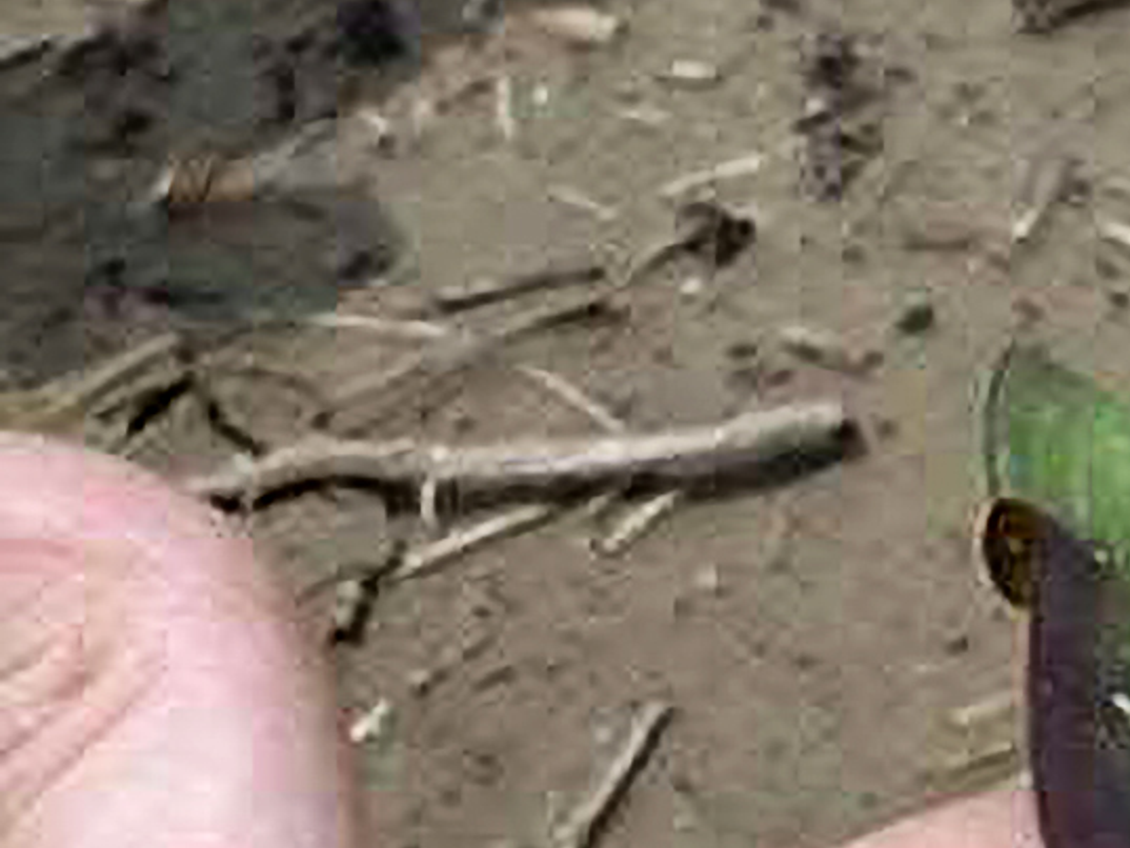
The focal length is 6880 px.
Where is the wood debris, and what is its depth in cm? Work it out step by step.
Location: (548, 459)
Edges: (190, 480), (863, 438)
Span in the image = sqrt((863 - 190)^2 + (480 - 438)^2) = 674 px
True span ≈ 5.9 cm
Distance = focal length * true span / span in the image = 6880 * 5.9 / 674 = 60.2 cm
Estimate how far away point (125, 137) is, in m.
0.633
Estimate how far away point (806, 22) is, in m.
0.640
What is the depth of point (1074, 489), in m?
0.476
